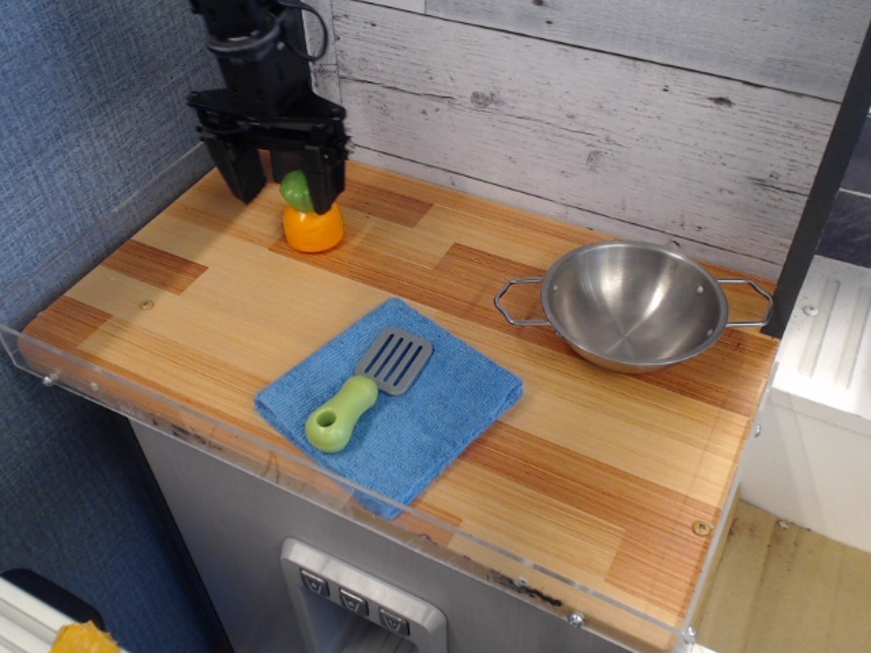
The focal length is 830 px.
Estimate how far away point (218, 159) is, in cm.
49.6
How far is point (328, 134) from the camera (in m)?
0.466
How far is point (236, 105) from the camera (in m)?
0.464
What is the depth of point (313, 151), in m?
0.463
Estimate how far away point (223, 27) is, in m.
0.427
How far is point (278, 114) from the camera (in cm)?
46.1
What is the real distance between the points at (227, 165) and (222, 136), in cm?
1.8
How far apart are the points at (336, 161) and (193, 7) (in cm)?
11.0
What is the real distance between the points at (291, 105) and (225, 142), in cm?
5.0
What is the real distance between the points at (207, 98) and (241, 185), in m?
0.055
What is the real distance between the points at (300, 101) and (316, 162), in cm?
3.6
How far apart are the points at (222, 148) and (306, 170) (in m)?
0.056
